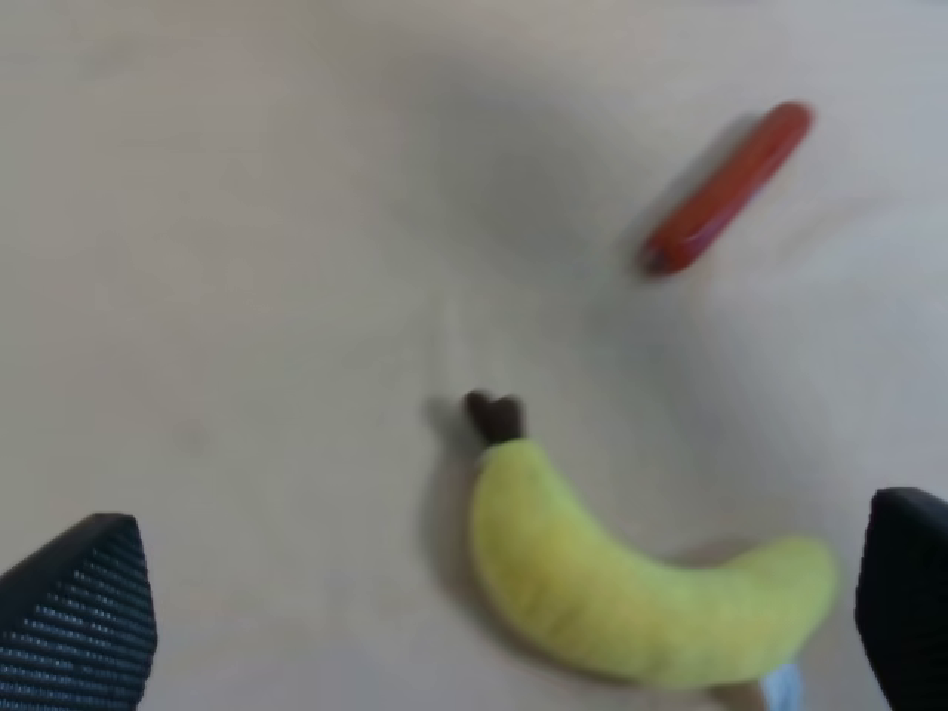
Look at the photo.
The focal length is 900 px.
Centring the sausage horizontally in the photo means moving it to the left.
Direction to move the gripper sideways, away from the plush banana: left.
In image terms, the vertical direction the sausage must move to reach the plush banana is down.
